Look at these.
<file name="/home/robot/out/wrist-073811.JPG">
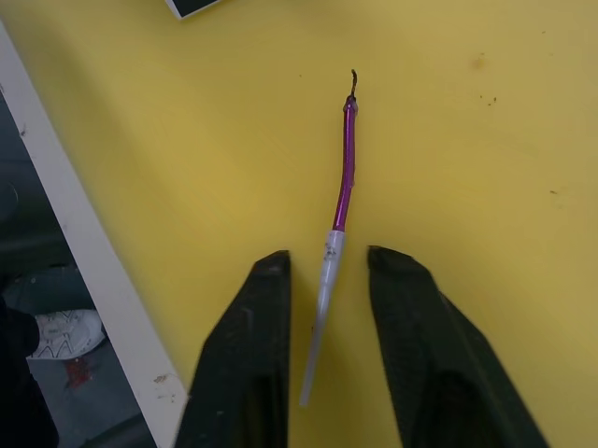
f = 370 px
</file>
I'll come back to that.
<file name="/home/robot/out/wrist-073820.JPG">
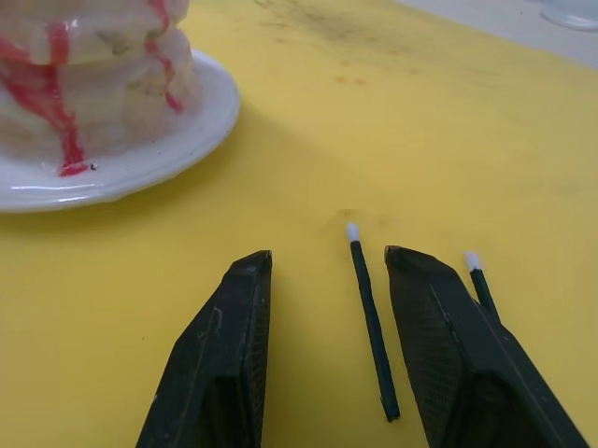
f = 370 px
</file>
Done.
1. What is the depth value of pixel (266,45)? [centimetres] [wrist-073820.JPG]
About 22.0 cm.
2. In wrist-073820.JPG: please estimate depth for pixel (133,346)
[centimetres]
Around 8.9 cm.
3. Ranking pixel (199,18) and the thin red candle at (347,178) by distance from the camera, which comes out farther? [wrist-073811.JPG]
That's pixel (199,18).
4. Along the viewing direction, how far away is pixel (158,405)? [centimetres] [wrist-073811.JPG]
I'd say 10.4 cm.
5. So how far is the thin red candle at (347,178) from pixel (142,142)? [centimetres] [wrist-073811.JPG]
Just about 7.5 cm.
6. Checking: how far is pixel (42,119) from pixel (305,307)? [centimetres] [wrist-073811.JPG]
Estimated: 12.7 cm.
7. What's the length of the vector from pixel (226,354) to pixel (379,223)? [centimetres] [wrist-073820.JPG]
That's roughly 7.7 cm.
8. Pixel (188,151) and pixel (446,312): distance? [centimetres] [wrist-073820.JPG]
Just about 9.2 cm.
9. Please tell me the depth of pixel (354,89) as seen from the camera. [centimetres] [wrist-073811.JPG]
Its depth is about 12.2 cm.
